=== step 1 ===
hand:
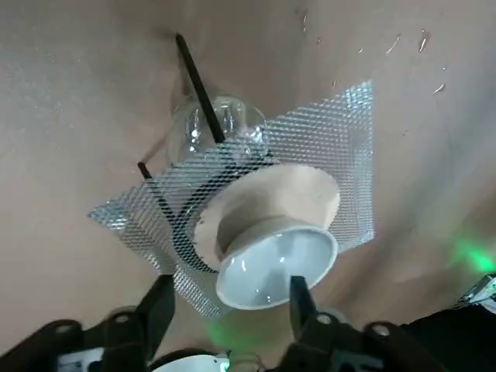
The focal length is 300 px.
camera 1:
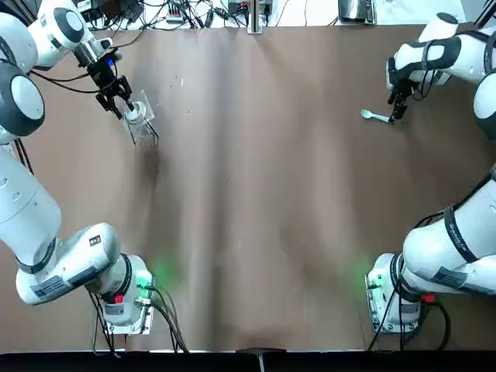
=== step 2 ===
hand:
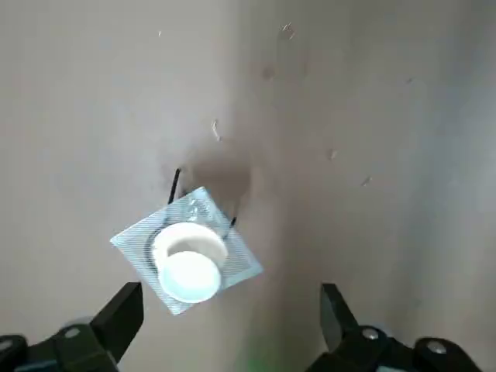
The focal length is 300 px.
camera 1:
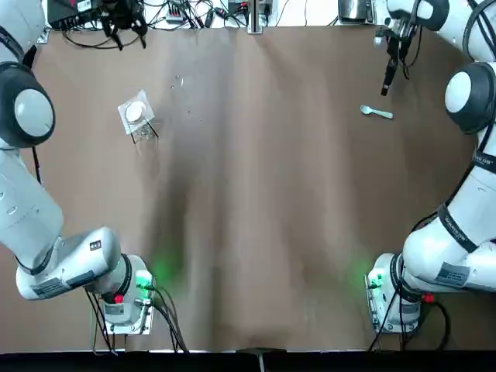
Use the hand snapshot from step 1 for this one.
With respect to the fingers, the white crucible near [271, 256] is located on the right.
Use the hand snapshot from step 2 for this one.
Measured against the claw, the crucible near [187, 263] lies left.
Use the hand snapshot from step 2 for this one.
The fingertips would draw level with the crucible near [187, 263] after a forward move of 166 millimetres.
